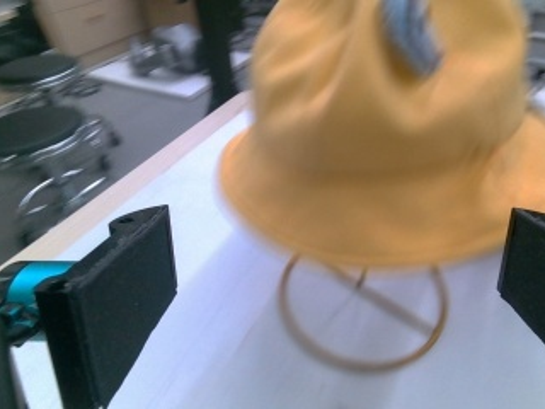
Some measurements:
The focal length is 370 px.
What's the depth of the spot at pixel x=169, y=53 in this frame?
Roughly 91.2 inches from the viewpoint.
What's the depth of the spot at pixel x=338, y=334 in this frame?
Roughly 12.8 inches from the viewpoint.
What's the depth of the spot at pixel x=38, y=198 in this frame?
Roughly 56.2 inches from the viewpoint.
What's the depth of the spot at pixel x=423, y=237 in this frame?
Roughly 7.7 inches from the viewpoint.
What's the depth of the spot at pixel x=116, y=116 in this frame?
Roughly 82.6 inches from the viewpoint.
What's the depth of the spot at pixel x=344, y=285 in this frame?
Roughly 14.4 inches from the viewpoint.
